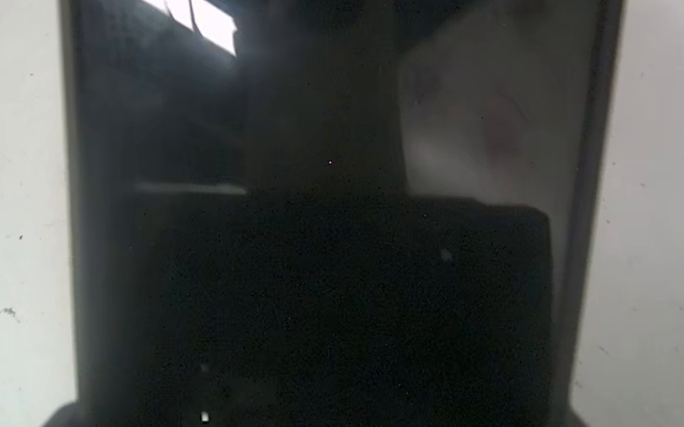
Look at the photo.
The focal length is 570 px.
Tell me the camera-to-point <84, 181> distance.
Approx. 0.077 m.

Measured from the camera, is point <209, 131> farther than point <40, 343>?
No.

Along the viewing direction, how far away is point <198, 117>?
Approx. 0.075 m.

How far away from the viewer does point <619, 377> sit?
Approx. 0.265 m.

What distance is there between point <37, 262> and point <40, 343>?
Approx. 0.038 m.

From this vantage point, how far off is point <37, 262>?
Approx. 0.292 m.

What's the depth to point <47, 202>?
Approx. 0.301 m.

